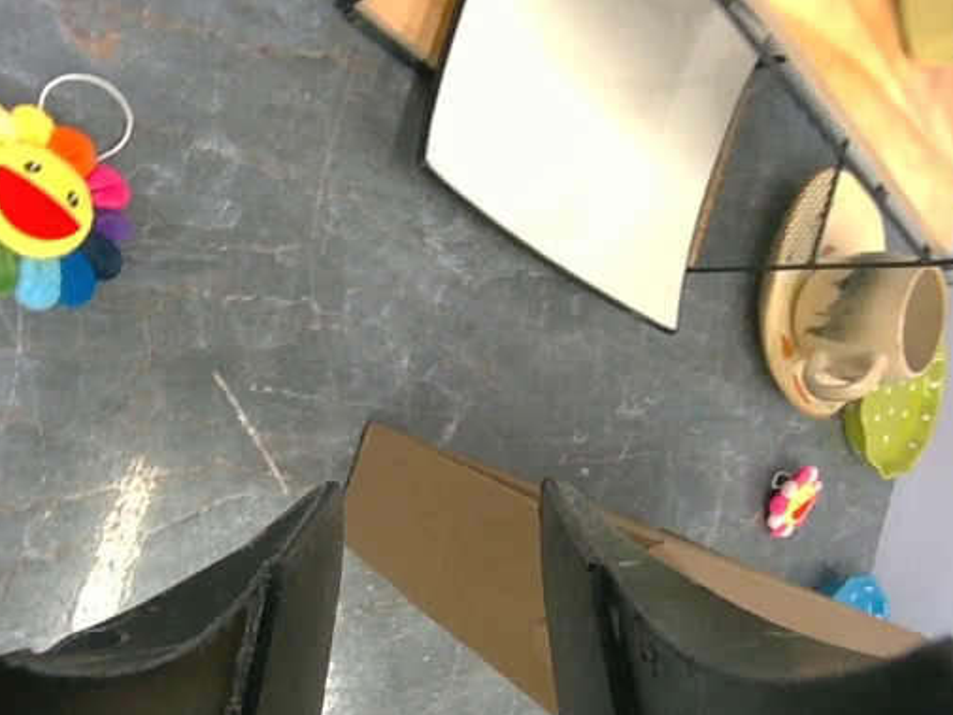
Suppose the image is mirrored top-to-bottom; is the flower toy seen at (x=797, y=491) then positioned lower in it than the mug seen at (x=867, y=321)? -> no
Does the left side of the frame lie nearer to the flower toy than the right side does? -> no
